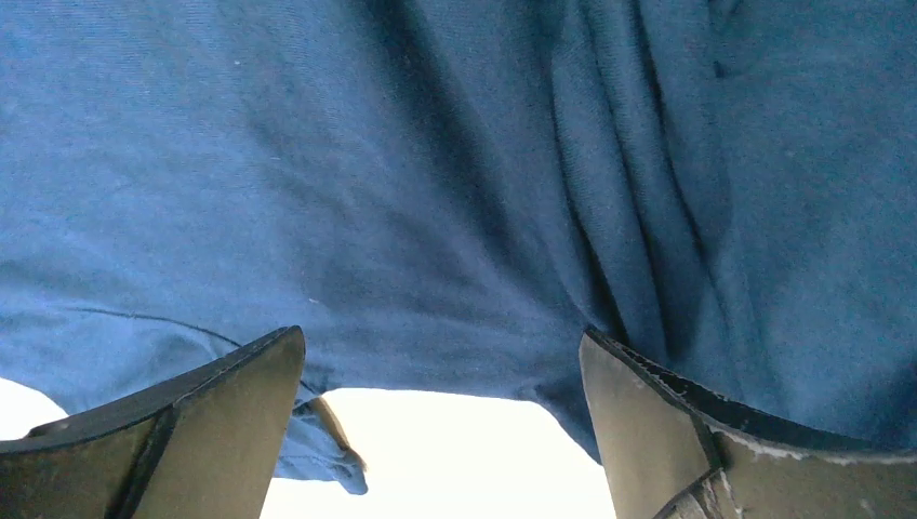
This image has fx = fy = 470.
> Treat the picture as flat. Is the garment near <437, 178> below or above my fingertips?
Above.
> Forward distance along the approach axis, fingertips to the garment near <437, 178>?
Approximately 0.020 meters.
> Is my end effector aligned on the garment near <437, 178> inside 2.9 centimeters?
no
